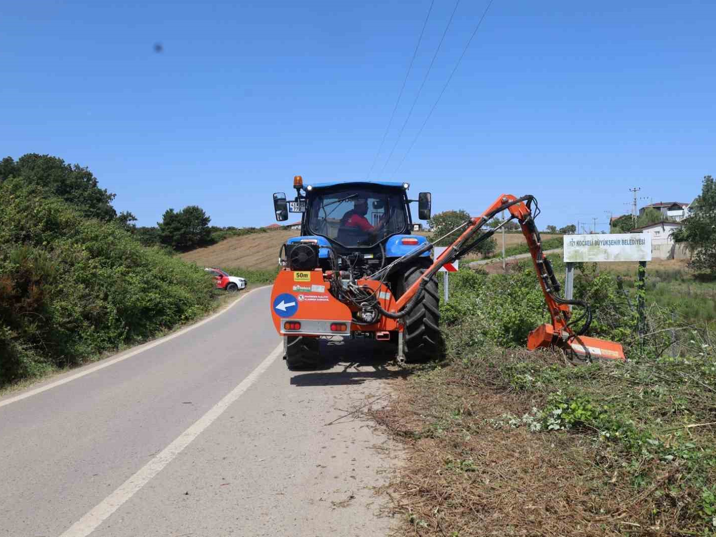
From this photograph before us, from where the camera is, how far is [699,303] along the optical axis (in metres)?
21.4

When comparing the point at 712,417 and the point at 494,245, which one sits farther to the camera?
the point at 494,245

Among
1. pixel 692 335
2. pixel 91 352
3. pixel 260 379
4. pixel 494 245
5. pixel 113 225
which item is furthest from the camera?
pixel 494 245

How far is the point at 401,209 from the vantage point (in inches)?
352

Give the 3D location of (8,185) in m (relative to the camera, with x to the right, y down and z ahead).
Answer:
(-7.41, -1.77, 11.89)

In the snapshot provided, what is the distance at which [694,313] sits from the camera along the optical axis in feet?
60.6

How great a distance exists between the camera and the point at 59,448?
5.36m

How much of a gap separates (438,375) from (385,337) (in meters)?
0.86

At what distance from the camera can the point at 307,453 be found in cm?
497

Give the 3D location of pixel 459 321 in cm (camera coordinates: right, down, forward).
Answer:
(190, 100, 1051)

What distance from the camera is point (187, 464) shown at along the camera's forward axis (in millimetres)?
4791

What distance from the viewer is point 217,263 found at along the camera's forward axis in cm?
6004

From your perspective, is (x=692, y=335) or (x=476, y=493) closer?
(x=476, y=493)

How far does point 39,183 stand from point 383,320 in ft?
99.8

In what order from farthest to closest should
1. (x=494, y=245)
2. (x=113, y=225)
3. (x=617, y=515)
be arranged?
(x=494, y=245) → (x=113, y=225) → (x=617, y=515)

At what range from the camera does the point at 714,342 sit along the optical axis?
6345 mm

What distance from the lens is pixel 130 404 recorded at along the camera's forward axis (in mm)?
7028

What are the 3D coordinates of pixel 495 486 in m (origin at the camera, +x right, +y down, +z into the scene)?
(0.93, 1.49, 3.82)

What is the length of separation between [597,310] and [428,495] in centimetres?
574

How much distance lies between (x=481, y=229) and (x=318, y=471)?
157 inches

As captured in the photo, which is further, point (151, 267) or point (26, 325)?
point (151, 267)

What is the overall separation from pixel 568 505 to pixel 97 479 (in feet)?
11.8

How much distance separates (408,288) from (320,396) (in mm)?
1906
